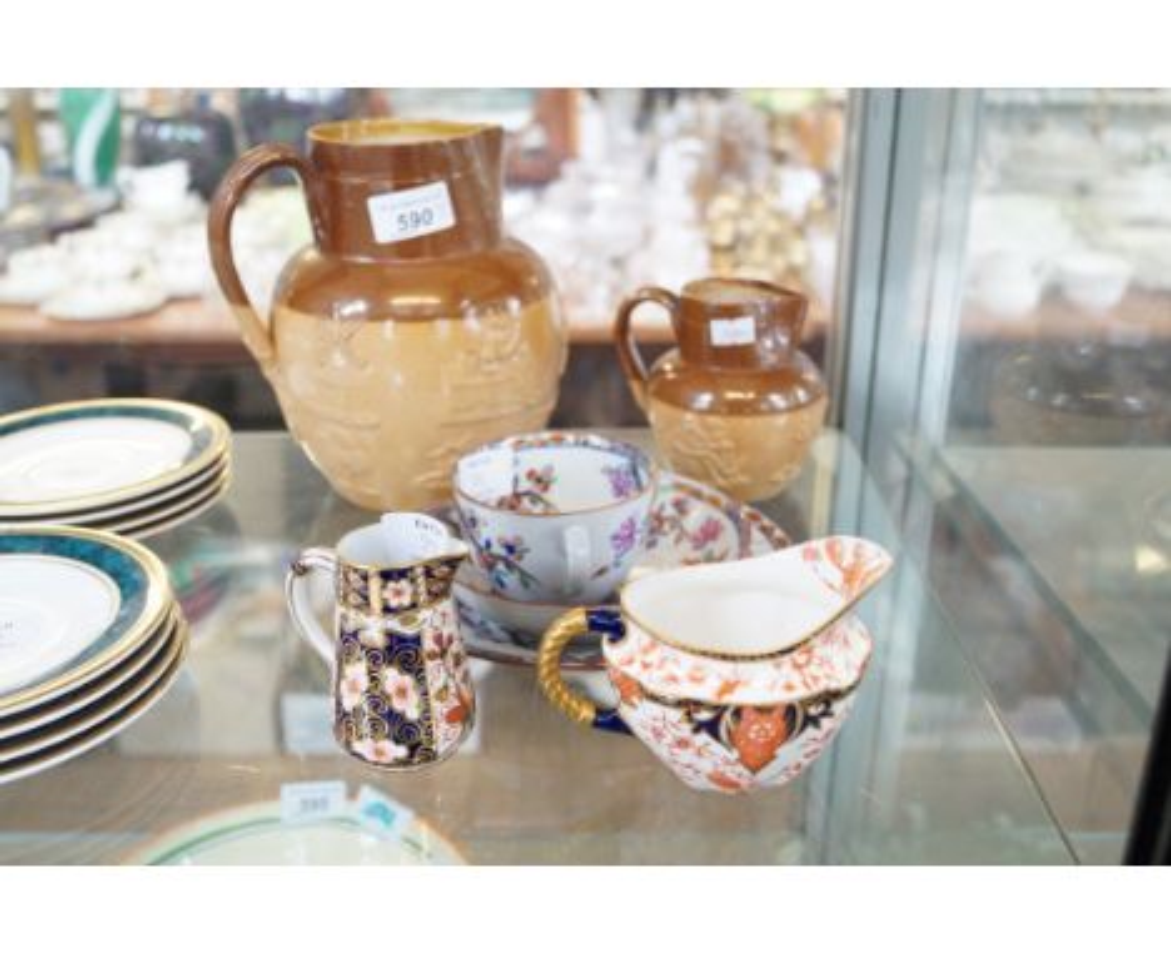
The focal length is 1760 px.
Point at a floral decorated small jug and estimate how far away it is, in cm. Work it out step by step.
Position in the image: (731, 661)
Endpoints: (561, 709), (861, 624)
Span in the image = sqrt((861 - 561)**2 + (709 - 624)**2) = 312 px
Actual span ~ 11.2 cm
Depth = focal length * actual span / span in the image = 1760 * 11.2 / 312 = 63.2 cm
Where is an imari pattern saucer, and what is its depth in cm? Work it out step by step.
Position in the image: (669, 546)
Endpoints: (464, 639), (754, 509)
Span in the image = sqrt((754 - 464)**2 + (639 - 509)**2) = 318 px
Actual span ~ 14.3 cm
Depth = focal length * actual span / span in the image = 1760 * 14.3 / 318 = 79.1 cm
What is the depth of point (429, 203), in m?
0.785
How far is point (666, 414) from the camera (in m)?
0.848
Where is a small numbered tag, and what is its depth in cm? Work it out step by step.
Position in the image: (411, 213)
Endpoints: (371, 221), (451, 206)
Span in the image = sqrt((451 - 371)**2 + (221 - 206)**2) = 81 px
Actual span ~ 3.6 cm
Depth = focal length * actual span / span in the image = 1760 * 3.6 / 81 = 78.2 cm
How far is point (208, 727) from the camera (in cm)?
71.1
